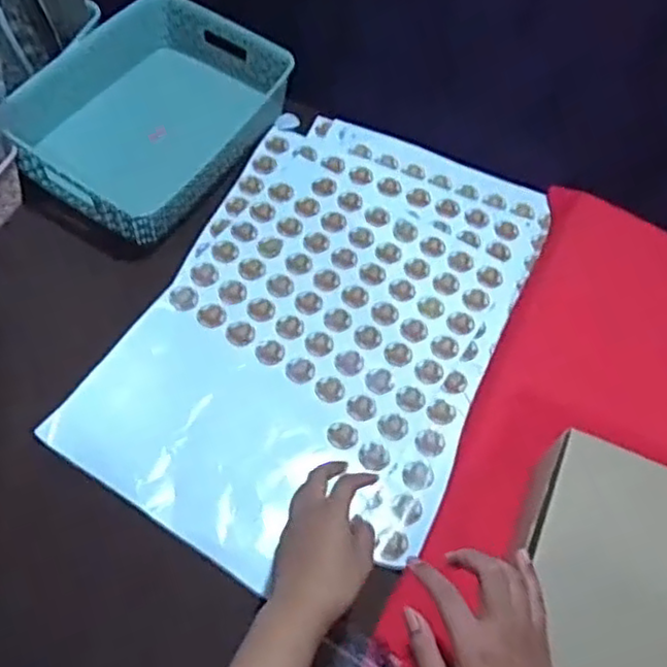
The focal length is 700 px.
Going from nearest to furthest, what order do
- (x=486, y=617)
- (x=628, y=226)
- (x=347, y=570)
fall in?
(x=486, y=617) → (x=347, y=570) → (x=628, y=226)

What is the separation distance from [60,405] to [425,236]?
0.465 metres

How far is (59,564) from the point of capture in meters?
0.625

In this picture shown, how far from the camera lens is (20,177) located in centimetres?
82.1

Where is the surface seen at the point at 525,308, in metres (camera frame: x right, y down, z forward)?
(0.220, -0.027, 0.816)

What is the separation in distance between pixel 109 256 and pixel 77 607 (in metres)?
0.379

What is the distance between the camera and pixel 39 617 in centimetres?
59.5

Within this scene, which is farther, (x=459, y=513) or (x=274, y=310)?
(x=274, y=310)

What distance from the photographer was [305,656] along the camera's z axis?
456mm

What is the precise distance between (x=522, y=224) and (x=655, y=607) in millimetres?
513

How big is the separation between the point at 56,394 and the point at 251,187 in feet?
1.157

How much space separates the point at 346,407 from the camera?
2.398 feet

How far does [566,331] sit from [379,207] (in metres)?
0.274

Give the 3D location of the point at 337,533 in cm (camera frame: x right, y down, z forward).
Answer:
(0.3, 15.7, 53.9)

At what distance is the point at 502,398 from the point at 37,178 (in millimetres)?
595

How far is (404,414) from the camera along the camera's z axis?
73.5cm

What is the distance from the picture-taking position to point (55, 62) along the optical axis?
86.3 cm

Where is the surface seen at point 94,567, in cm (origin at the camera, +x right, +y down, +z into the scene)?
(-22.5, 22.1, 63.9)

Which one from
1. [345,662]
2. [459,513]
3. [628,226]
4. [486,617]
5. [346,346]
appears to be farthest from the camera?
[628,226]

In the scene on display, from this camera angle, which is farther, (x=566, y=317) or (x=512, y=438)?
(x=566, y=317)

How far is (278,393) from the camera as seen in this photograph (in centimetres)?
73.4

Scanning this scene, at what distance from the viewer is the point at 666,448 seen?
0.715 meters

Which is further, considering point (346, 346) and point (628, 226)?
point (628, 226)
